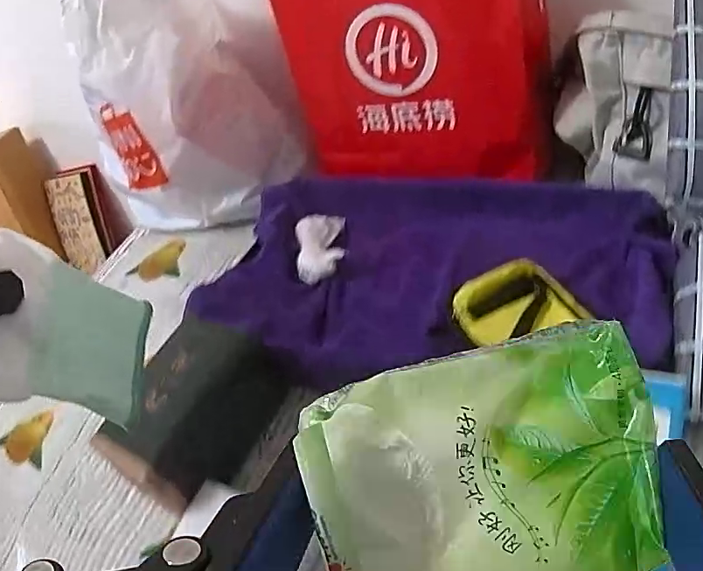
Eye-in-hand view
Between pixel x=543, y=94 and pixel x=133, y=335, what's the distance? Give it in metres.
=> ~0.388 m
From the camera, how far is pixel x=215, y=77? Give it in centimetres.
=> 50.0 cm.
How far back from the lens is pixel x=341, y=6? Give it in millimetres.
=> Its depth is about 427 mm.
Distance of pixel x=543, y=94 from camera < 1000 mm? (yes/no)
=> Yes.
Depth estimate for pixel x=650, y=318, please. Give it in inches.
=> Approximately 11.7 in.
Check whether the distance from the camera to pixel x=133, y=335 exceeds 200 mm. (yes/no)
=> Yes.
